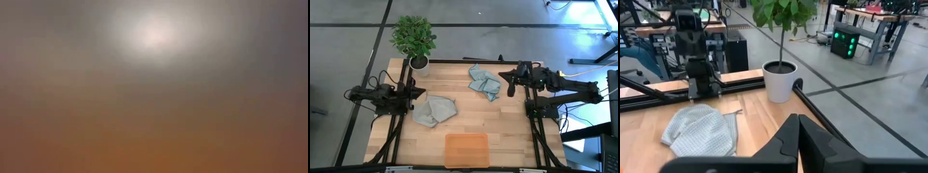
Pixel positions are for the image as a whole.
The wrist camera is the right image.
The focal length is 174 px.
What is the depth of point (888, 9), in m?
2.879
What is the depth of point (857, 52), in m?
3.744
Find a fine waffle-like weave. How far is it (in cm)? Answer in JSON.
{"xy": [700, 130], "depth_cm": 51.1}
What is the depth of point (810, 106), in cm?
67.8
